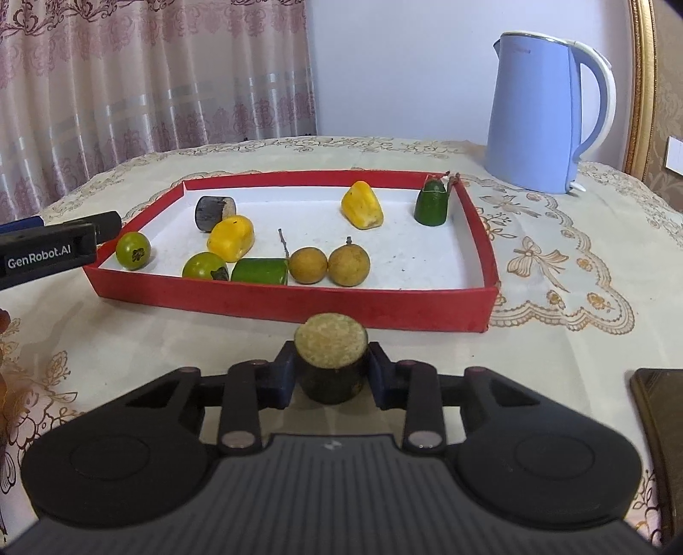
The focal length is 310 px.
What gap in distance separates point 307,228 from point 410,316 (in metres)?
0.153

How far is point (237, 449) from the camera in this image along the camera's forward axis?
0.054 m

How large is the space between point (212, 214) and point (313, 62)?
4.064 feet

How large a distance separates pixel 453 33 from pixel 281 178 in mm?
980

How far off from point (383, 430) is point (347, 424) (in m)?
0.018

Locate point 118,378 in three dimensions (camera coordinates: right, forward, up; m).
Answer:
(-0.133, 0.158, -0.067)

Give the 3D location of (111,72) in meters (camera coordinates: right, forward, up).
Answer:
(-0.696, 0.674, 0.626)

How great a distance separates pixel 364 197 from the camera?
0.278 metres

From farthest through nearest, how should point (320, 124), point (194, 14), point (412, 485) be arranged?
1. point (320, 124)
2. point (194, 14)
3. point (412, 485)

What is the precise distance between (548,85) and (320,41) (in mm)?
1129

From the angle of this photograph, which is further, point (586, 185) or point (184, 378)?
point (586, 185)

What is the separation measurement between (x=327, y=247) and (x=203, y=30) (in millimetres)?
1051

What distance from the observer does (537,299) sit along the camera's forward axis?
19.6 centimetres

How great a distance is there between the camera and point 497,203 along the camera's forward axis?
33.2 centimetres

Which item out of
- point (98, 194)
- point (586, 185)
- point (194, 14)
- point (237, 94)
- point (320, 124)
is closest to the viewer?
point (586, 185)

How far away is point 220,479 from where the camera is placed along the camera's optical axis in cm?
4.4

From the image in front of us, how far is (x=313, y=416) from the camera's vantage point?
14.1cm

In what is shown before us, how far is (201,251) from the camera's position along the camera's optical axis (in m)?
0.274

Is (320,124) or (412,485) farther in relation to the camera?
(320,124)

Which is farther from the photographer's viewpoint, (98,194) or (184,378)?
(98,194)

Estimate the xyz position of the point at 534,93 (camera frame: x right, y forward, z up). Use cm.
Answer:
(27.2, 31.4, 23.7)

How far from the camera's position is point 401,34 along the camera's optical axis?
91.5cm

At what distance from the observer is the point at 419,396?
0.074 meters
